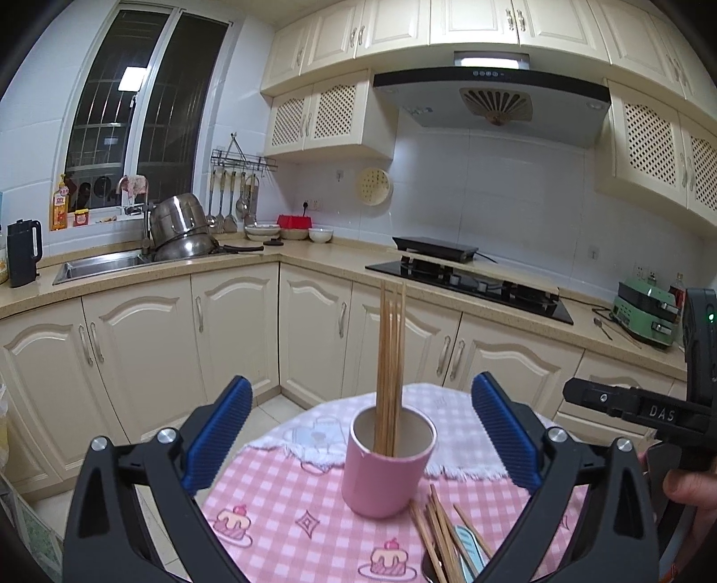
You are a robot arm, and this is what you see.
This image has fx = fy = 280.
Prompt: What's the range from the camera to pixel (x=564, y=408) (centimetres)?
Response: 61.4 centimetres.

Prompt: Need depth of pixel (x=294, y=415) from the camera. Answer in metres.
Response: 1.272 metres.

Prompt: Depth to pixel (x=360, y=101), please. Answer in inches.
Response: 43.2 inches.

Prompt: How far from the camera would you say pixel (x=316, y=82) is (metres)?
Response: 1.221 metres.

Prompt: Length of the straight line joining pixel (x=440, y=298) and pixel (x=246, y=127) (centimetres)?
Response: 149.2 centimetres.

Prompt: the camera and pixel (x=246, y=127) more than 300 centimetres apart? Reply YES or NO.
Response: NO.

